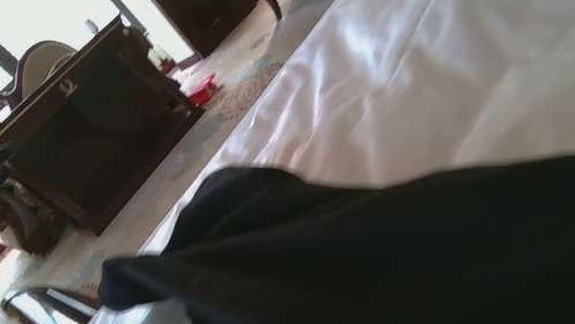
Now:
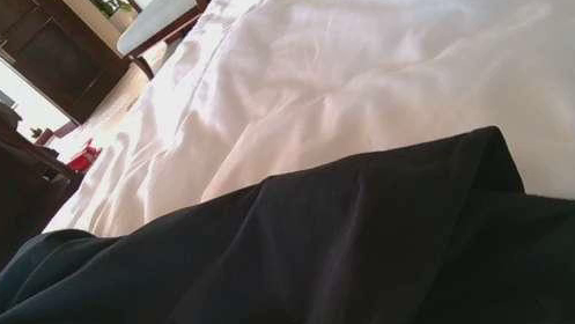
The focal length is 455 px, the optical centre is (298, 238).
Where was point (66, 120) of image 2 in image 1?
[190, 53]
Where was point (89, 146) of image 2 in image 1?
[211, 81]
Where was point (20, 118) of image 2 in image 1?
[150, 46]
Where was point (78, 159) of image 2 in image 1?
[200, 92]
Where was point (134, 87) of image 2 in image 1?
[259, 26]
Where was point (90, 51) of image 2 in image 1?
out of view
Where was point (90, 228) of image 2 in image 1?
[284, 168]
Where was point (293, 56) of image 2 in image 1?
out of view
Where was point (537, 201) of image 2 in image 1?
out of view
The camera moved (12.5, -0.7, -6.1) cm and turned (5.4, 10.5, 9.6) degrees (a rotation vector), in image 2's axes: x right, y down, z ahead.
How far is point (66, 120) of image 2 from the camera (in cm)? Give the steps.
Match in image 1: (190, 53)
Lens distortion: small
Corrected for the turn = (190, 53) rotated by (-5.4, -10.5, -9.6) degrees = (75, 119)
Disparity in x = 75 - 66 = 9 px, too small to triangulate
Depth by eye: about 445.8 cm
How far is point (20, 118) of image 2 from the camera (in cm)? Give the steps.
Match in image 1: (150, 46)
Lens distortion: small
Corrected for the turn = (150, 46) rotated by (-5.4, -10.5, -9.6) degrees = (29, 116)
Disparity in x = 29 - 20 = 9 px, too small to triangulate
Depth by eye: about 346.9 cm
